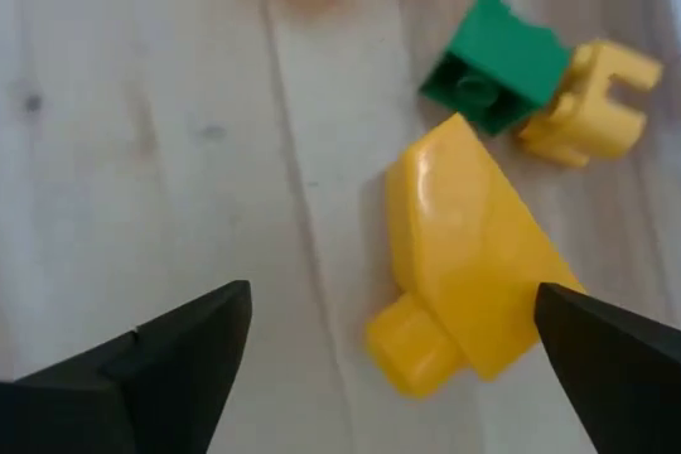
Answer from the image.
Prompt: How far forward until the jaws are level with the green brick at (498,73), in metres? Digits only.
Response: 0.022

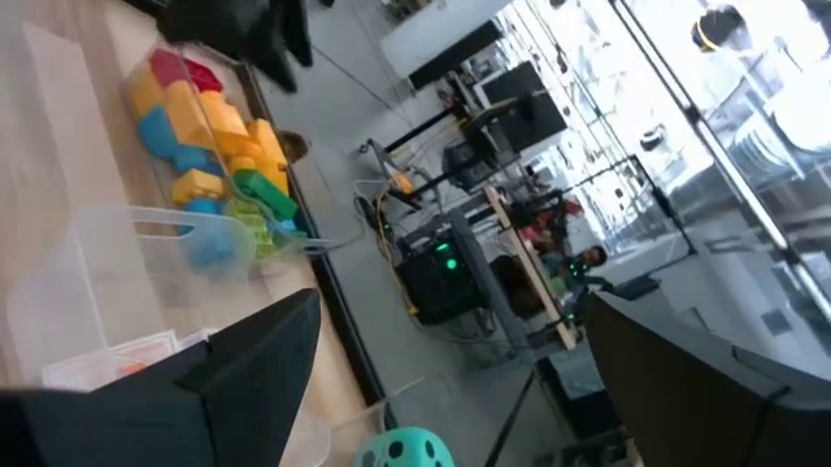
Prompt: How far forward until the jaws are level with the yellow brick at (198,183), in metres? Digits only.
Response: 0.290

